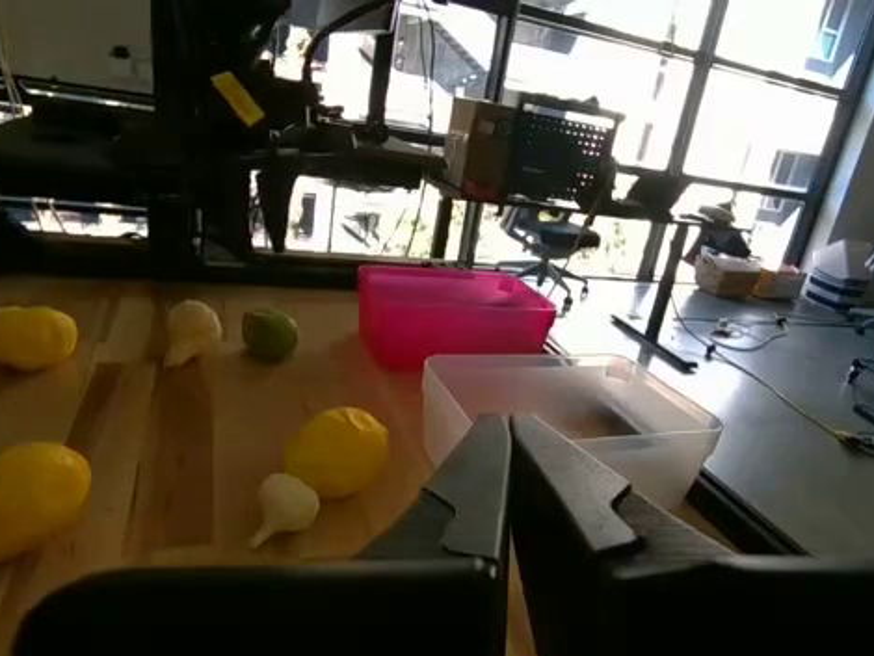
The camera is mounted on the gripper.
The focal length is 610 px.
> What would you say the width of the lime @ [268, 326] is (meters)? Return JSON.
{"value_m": 0.045}
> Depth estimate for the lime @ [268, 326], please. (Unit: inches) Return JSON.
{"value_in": 21.0}
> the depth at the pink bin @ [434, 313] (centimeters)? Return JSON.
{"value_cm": 55.0}
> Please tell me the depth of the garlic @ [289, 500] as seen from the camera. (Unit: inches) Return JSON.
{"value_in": 13.0}
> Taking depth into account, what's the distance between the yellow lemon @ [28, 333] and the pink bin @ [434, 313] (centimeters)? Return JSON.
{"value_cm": 31.3}
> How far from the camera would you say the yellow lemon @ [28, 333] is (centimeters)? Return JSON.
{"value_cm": 43.9}
